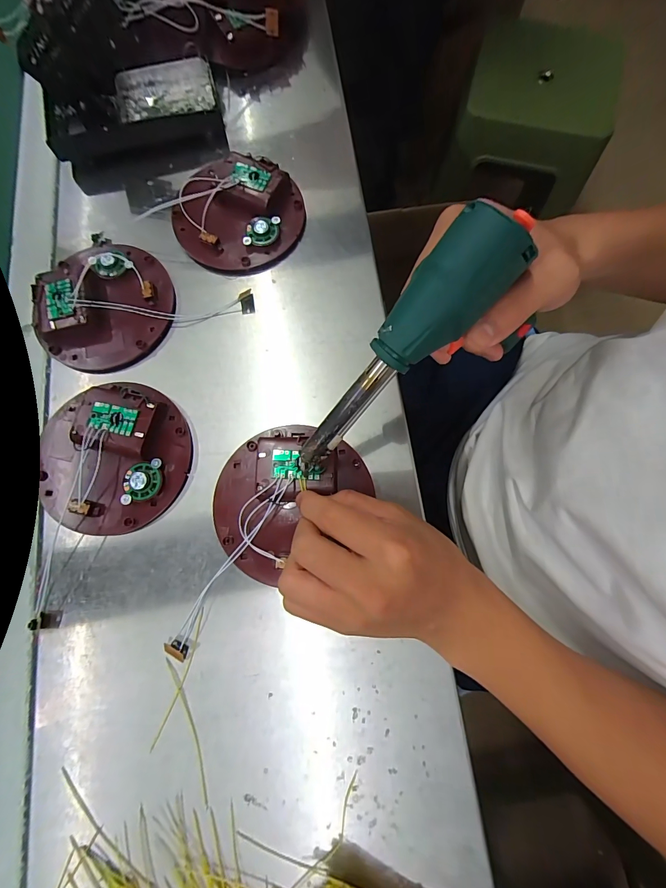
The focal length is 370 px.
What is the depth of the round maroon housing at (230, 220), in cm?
33.2
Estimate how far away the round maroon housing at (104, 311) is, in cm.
31.8
